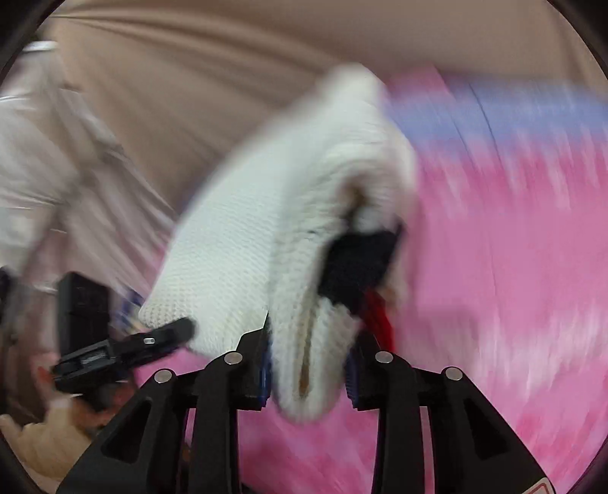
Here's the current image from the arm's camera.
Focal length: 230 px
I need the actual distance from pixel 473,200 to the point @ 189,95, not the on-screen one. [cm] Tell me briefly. Straight-line distance, pixel 473,200 to the point @ 189,95: 74.1 cm.
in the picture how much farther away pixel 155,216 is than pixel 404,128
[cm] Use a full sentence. Taking pixel 404,128 as the reference, pixel 155,216 is farther away by 42.6 cm.
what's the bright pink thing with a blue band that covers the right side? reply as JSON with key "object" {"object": "patterned cloth"}
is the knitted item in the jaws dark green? No, the knitted item is cream-white.
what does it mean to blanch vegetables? Boil briefly, then chill in ice water.
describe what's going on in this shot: A black gripper is holding a piece of cream knitted fabric above a pink and blue patterned cloth. Another black gripper device is visible at the left, and beige and pale fabric fills the background. The image is blurry from motion.
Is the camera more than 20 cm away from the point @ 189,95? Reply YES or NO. YES
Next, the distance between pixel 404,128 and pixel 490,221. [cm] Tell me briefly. Straight-line distance, pixel 404,128 to pixel 490,221: 24.0 cm.
